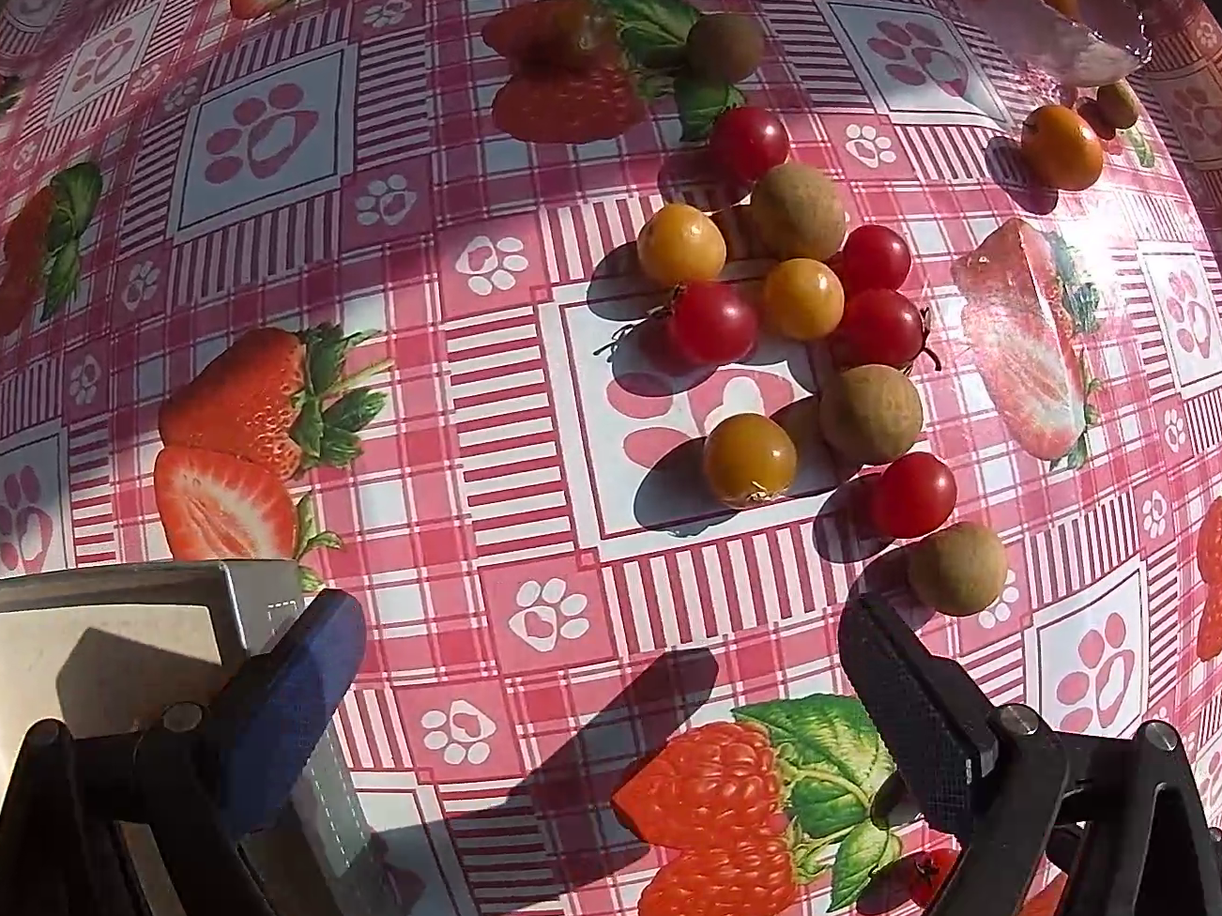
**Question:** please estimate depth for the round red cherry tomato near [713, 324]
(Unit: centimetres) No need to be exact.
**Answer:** The camera is 14cm from the round red cherry tomato near [713, 324].

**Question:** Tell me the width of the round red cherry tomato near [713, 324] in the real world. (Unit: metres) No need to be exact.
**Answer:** Just about 0.02m.

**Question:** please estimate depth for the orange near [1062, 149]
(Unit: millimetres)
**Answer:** Somewhere near 144mm.

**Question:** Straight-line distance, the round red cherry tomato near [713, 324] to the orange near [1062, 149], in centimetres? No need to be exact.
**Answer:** Somewhere around 16cm.

